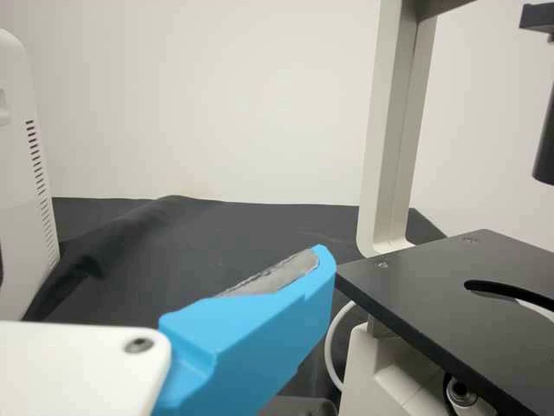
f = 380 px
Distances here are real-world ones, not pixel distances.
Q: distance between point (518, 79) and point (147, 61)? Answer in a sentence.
Point (147, 61) lies at a distance from point (518, 79) of about 35.0 in.
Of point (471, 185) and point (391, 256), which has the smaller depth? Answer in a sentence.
Comparing point (471, 185) with point (391, 256), the nearer to the camera is point (391, 256).
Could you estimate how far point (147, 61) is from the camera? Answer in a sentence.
Measured from the camera, point (147, 61) is 37.6 in away.
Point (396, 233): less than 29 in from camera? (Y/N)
Y
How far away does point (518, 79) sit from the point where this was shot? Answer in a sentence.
In this image, the depth of point (518, 79) is roughly 34.7 in.
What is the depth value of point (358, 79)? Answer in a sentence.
Point (358, 79) is at a depth of 36.8 in.
